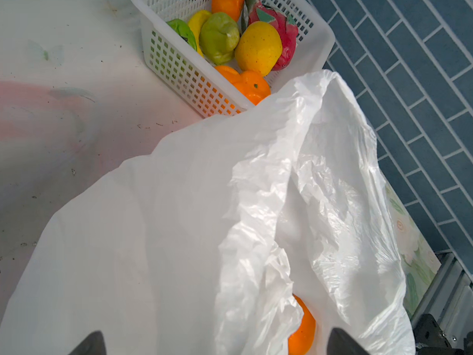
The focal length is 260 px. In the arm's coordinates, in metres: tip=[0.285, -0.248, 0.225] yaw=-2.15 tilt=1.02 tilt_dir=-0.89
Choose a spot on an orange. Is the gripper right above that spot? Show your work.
Orange: at (302, 338)
Spot straight below the gripper: (122, 332)
Gap right in the image ≈ 0.182 m
Gap up in the image ≈ -0.005 m
Image right, in the arm's axes = (cos(yaw), sin(yaw)) = (cos(-2.15), sin(-2.15)) = (-0.547, -0.837)
Image up, in the arm's axes = (-sin(yaw), cos(yaw)) = (0.837, -0.547)
Move = gap right × image right + gap up × image up = 0.182 × (-0.547, -0.837) + (-0.005) × (0.837, -0.547) = (-0.104, -0.150) m
Goal = tip + move = (0.285, -0.248) + (-0.104, -0.150) = (0.181, -0.398) m
Distance to move = √((-0.104)² + (-0.150)²) = 0.183 m
Lined up (within 0.02 m)? 0.183 ≥ 0.02, so no
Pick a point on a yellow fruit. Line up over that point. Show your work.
Yellow fruit: at (259, 49)
Spot straight below the gripper: (122, 332)
Gap right in the image ≈ 0.131 m
Gap up in the image ≈ 0.368 m
Image right, in the arm's axes = (cos(yaw), sin(yaw)) = (cos(-2.15), sin(-2.15)) = (-0.547, -0.837)
Image up, in the arm's axes = (-sin(yaw), cos(yaw)) = (0.837, -0.547)
Move = gap right × image right + gap up × image up = 0.131 × (-0.547, -0.837) + 0.368 × (0.837, -0.547) = (0.236, -0.311) m
Goal = tip + move = (0.285, -0.248) + (0.236, -0.311) = (0.521, -0.559) m
Distance to move = √(0.236² + (-0.311)²) = 0.390 m
Lined up before moving (within 0.02 m)? 0.390 ≥ 0.02, so no
